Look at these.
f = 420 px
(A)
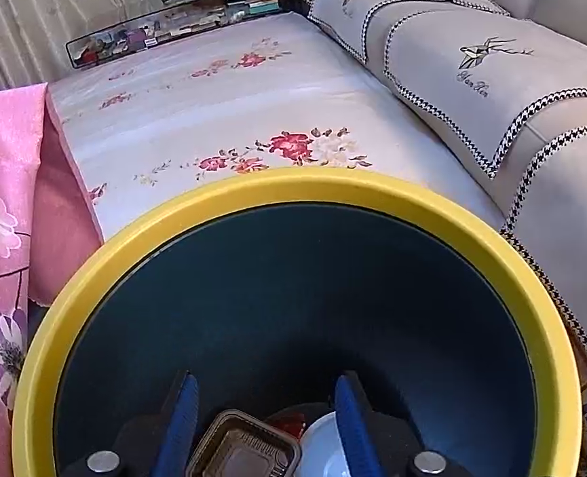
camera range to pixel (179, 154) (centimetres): 113
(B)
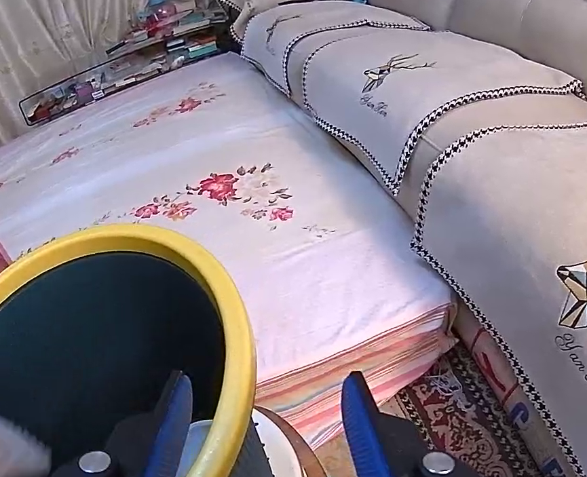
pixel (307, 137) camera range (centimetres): 126
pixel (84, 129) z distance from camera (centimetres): 172
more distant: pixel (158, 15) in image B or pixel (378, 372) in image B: pixel (158, 15) in image B
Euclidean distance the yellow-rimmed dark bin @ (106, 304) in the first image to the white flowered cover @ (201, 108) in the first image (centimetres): 123
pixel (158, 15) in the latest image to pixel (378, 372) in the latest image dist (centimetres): 236
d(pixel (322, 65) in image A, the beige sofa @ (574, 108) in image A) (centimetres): 99
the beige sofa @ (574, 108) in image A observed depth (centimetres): 61
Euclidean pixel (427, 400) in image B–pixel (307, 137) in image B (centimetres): 83
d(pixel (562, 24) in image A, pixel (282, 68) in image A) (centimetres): 99
